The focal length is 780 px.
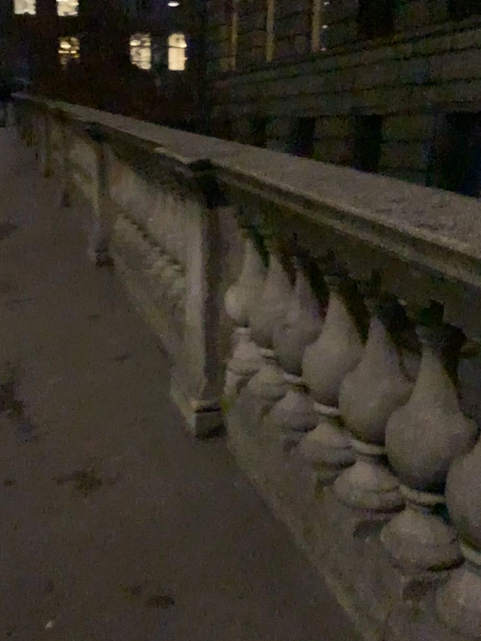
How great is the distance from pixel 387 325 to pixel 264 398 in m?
0.87

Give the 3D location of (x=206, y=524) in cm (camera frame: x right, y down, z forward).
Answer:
(-11, 64, 241)

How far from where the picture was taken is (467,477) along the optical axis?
147 centimetres

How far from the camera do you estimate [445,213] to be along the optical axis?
1453 mm

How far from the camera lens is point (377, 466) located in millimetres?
1926

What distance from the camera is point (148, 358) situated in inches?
150

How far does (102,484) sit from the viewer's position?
8.66 ft

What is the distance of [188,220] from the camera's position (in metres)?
2.91

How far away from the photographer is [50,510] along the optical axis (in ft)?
8.11

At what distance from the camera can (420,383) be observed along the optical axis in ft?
5.53

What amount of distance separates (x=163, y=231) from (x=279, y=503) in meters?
2.27

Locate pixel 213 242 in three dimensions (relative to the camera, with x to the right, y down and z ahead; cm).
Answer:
(-10, -29, 287)

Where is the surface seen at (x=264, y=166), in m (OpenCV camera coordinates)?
(0.07, -0.44, 2.24)

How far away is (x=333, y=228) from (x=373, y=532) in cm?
77

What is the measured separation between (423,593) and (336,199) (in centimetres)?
89

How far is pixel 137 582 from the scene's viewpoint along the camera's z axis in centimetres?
211
